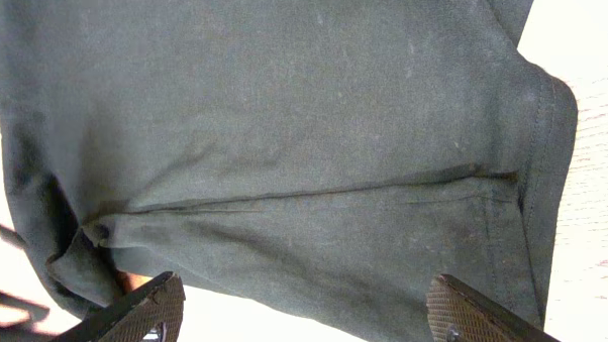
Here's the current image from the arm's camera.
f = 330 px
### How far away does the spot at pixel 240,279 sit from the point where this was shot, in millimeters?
288 millimeters

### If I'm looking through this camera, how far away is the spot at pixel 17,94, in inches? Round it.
15 inches

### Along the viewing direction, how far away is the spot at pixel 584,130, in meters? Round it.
0.16 meters

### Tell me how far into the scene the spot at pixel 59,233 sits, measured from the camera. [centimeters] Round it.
40 centimeters

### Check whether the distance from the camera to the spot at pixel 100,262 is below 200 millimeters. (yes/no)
No

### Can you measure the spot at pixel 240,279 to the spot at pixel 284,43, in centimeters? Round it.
20 centimeters

